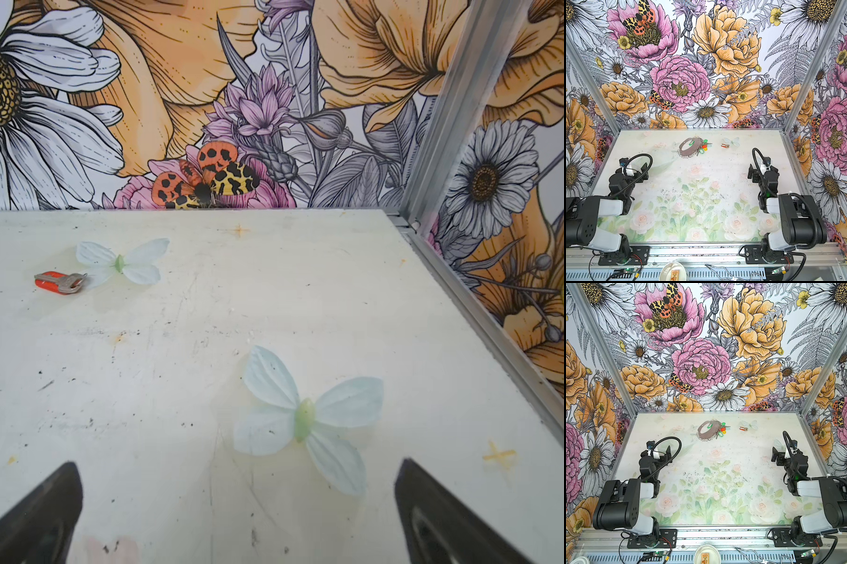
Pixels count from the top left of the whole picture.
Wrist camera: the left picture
Of the surface at (205,432) and the single red-headed key at (59,282), which one is farther from the camera?
=> the single red-headed key at (59,282)
Checking: how far is the surface at (561,267) from my camera right now?
=> 32.5 centimetres
please estimate depth for the surface at (326,76)
=> 39.9 centimetres
